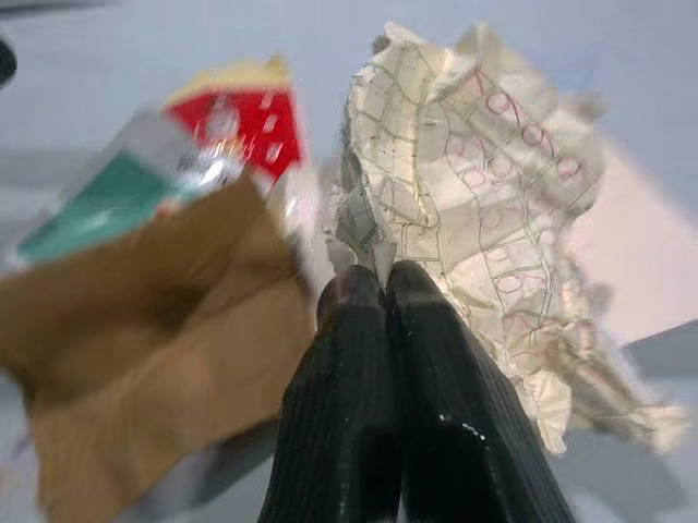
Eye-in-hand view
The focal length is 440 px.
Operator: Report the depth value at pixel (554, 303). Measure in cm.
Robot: 12.1
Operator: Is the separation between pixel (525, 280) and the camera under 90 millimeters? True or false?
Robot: False.
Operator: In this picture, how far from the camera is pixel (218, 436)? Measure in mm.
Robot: 133
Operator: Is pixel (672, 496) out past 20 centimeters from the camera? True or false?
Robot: False.
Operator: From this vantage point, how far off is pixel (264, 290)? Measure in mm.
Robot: 173
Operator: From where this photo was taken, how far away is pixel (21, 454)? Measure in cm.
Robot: 14.5
